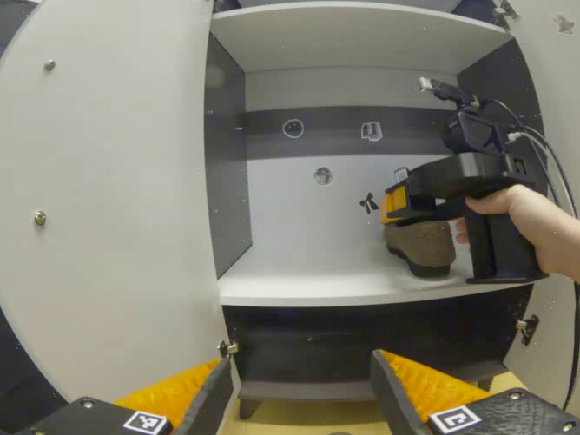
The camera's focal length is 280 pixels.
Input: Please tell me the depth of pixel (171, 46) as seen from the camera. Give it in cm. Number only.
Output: 20.2
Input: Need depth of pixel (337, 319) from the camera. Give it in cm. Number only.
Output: 57.2
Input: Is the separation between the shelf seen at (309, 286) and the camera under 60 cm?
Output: Yep
